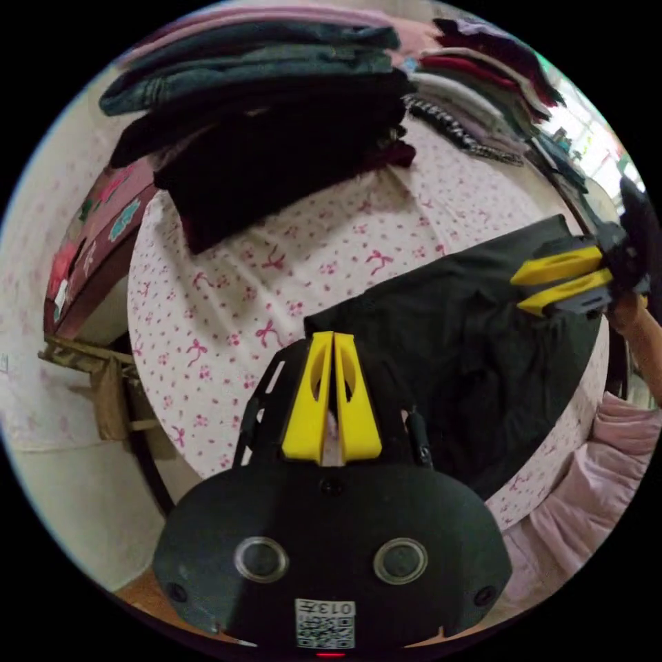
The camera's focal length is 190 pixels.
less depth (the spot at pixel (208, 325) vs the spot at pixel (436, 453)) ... the spot at pixel (436, 453)
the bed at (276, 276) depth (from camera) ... 8.8 inches
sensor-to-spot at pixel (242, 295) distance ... 8.6 inches
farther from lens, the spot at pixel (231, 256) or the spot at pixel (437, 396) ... the spot at pixel (231, 256)
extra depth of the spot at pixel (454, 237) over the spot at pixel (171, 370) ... 1.3 inches
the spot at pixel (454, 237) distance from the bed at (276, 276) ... 10.3 inches
